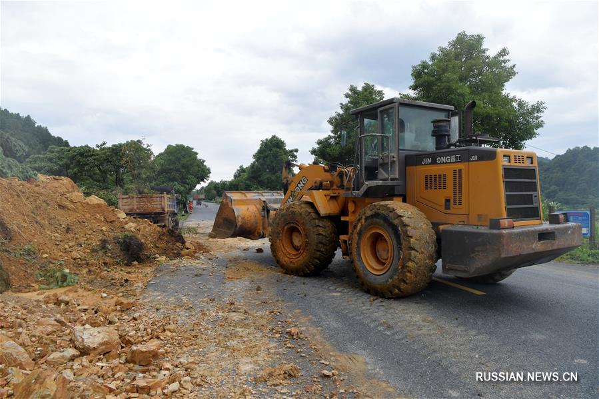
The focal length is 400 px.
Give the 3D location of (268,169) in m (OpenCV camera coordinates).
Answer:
(-3.37, -3.30, 44.41)

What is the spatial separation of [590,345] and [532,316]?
90cm

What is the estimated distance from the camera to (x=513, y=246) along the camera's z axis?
4969mm

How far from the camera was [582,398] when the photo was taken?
3254 millimetres

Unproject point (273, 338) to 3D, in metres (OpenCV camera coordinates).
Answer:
(-0.29, 1.56, 4.54)

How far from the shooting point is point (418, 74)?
1656 centimetres

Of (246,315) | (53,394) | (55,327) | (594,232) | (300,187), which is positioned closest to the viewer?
(53,394)

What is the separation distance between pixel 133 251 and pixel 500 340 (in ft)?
25.6

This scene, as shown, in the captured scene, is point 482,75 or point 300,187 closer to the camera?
point 300,187

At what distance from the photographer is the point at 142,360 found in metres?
3.75

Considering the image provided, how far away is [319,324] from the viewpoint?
16.3ft

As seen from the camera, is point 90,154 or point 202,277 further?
point 90,154

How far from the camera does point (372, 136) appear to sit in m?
7.03

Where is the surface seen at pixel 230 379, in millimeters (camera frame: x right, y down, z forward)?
(-605, 1587, 3559)

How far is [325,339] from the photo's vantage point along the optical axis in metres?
4.50

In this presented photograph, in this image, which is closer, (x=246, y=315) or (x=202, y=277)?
(x=246, y=315)

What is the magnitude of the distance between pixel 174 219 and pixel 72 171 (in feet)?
49.0

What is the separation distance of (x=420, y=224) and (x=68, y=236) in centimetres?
779

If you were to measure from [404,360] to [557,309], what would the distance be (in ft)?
9.08

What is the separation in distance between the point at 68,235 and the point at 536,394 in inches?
368

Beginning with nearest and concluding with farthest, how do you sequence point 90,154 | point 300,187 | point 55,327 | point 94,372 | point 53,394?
point 53,394 → point 94,372 → point 55,327 → point 300,187 → point 90,154

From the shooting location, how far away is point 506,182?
547 centimetres

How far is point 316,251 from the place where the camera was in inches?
291
